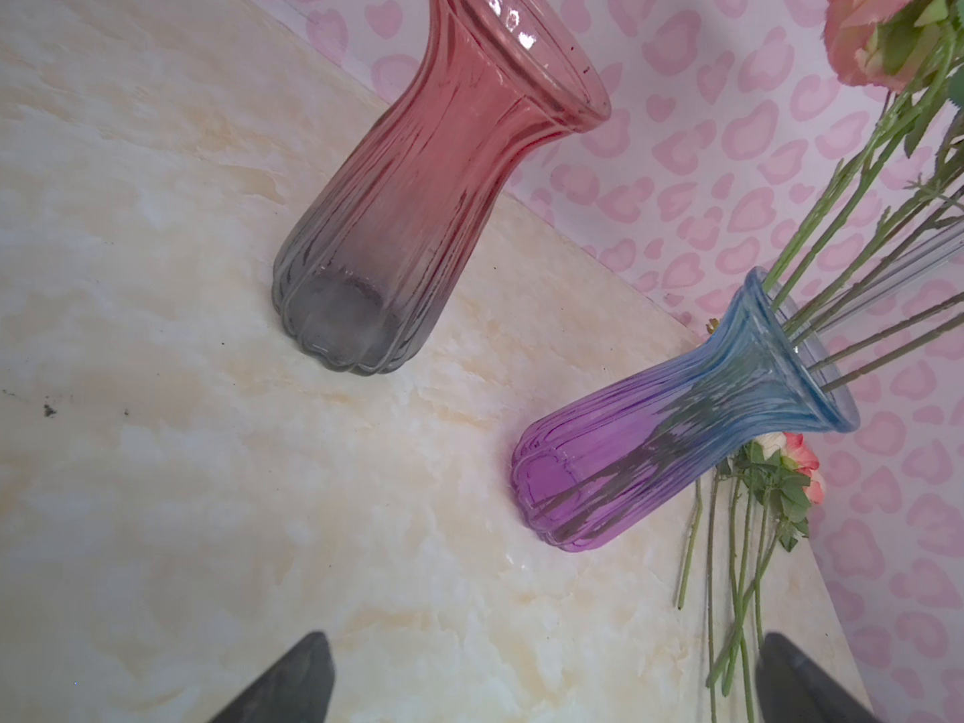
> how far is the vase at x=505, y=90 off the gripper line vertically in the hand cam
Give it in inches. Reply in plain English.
In the end effector's frame, the vase at x=505, y=90's up/down displacement from the approach line is 4 inches up.
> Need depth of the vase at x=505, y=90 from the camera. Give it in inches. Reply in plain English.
Seen from the camera, the vase at x=505, y=90 lies at a depth of 7 inches.
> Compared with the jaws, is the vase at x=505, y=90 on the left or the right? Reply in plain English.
The side of the gripper that the vase at x=505, y=90 is on is the left.
